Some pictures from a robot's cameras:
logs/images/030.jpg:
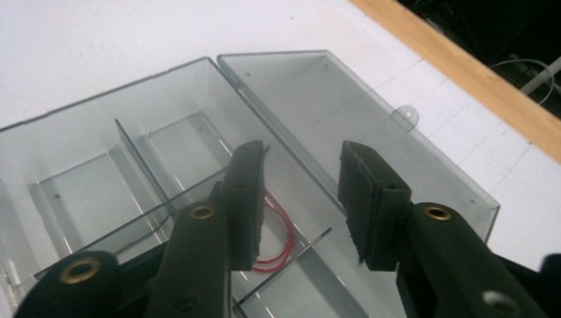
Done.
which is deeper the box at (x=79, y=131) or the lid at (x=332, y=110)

lid

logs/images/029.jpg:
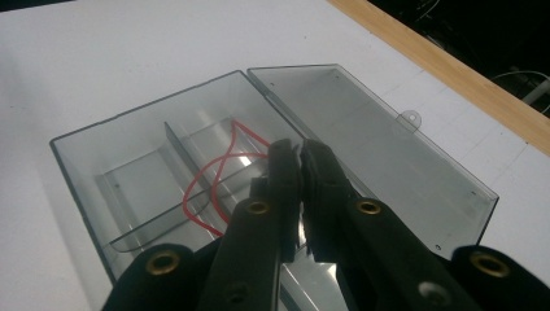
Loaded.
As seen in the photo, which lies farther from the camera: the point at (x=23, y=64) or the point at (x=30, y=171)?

point at (x=23, y=64)

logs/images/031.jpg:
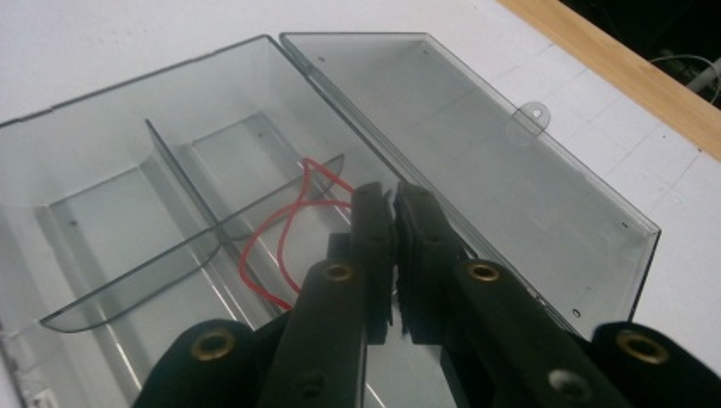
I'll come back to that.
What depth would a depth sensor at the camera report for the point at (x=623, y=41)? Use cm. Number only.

139.8

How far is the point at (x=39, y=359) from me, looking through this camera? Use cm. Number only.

12.6

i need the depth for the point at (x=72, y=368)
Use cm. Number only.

12.6

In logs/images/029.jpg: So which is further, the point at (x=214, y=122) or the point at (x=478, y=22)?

point at (x=478, y=22)

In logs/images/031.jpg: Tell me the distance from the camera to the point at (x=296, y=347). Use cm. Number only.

5.5

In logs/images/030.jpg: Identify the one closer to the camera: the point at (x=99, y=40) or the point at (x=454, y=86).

point at (x=99, y=40)

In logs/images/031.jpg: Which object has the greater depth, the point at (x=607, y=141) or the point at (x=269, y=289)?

point at (x=607, y=141)

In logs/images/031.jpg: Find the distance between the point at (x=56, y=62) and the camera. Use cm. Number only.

19.3

